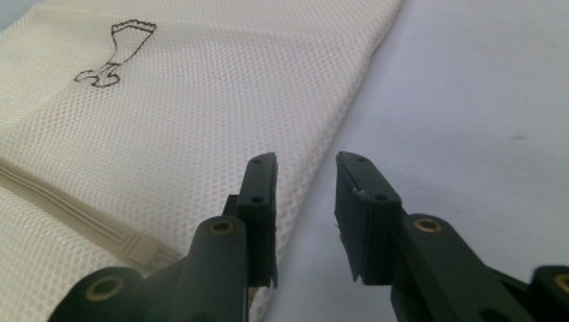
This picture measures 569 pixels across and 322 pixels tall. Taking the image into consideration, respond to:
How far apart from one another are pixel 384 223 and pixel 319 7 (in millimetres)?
207

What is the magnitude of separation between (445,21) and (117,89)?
231 mm

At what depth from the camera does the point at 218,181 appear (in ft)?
0.53

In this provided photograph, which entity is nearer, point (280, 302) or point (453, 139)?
point (280, 302)

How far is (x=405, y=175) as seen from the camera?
0.14m

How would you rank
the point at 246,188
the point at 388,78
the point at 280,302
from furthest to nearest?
the point at 388,78, the point at 280,302, the point at 246,188

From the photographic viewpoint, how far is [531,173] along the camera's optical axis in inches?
5.21

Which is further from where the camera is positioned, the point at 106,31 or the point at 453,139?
the point at 106,31

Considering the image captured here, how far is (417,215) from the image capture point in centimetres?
7.3

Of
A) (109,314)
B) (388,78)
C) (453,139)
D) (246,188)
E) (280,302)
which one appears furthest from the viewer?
(388,78)

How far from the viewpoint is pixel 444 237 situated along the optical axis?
65mm

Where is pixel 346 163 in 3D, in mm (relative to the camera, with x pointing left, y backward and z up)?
(-19, -94, -1)

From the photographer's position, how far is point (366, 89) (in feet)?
0.59

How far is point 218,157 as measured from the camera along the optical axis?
6.73 inches

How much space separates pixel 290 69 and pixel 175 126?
0.08m

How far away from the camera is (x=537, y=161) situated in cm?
13.5

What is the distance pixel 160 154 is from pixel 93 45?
0.16 meters

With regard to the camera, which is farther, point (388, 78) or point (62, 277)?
point (388, 78)

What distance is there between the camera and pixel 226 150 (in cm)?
17.3

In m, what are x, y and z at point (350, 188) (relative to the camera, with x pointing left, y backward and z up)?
(-0.018, -0.083, -0.007)

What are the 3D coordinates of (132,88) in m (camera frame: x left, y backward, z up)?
(0.109, -0.217, 0.052)

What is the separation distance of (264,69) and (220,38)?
0.182ft

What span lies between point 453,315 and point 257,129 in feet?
0.47
